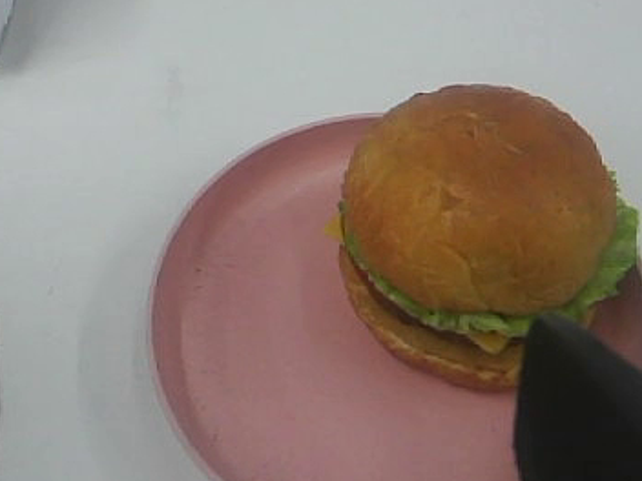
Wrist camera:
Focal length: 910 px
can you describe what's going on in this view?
a burger with lettuce and bits of yellow cheese showing sits on the right side of a round pink plate. the plate is on a white surface, and a dark gripper tip pokes in at the lower right.
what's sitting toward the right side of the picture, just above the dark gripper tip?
a burger
Which of the two, pixel (416,168) or pixel (46,347), is further from the camera?
It's pixel (46,347).
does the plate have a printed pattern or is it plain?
plain, no printed pattern
How far from the camera would you say pixel (422,316) is?
343 mm.
Tell me the distance from the viewpoint to the burger seen at (480,230).
320 mm from the camera.
